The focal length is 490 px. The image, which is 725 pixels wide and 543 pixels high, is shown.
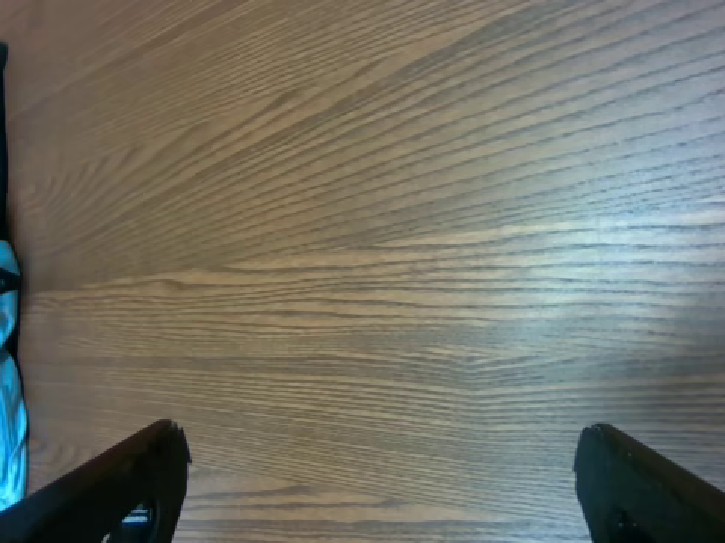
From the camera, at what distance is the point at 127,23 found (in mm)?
461

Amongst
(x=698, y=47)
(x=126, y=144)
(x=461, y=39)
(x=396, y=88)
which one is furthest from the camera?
(x=126, y=144)

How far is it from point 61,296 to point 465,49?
1.542ft

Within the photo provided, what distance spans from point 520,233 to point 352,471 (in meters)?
0.191

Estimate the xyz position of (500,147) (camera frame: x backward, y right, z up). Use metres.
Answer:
(-0.274, 0.079, 0.071)

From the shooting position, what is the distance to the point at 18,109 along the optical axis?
1.872 feet

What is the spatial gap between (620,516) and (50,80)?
641 mm

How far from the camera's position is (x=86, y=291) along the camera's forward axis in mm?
495

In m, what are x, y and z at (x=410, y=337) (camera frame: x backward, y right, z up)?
(-0.305, 0.030, -0.041)

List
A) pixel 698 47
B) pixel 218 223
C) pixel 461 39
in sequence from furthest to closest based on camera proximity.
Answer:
pixel 218 223, pixel 461 39, pixel 698 47

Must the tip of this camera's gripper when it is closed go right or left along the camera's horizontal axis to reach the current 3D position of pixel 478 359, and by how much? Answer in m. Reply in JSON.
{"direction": "right", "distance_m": 0.064}

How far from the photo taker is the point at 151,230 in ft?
1.446

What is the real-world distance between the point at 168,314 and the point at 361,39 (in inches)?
10.80

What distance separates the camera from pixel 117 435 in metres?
0.469

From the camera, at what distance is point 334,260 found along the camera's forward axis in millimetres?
335

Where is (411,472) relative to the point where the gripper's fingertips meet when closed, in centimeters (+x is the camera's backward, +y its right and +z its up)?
(-20.9, 2.7, -9.1)

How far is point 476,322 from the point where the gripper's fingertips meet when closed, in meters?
0.197

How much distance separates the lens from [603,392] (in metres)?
0.246

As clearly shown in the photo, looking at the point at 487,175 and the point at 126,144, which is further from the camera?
the point at 126,144

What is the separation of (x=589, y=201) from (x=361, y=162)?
0.473ft

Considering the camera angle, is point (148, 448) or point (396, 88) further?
point (396, 88)

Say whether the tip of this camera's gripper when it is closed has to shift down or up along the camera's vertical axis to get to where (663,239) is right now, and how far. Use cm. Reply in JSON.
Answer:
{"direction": "up", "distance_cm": 5.0}

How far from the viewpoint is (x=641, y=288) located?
0.237 metres

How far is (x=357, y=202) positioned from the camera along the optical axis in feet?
1.068

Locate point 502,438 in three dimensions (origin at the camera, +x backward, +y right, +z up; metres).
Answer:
(-0.274, 0.079, -0.094)

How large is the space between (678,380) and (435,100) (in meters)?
0.202

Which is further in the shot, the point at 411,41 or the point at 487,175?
the point at 411,41
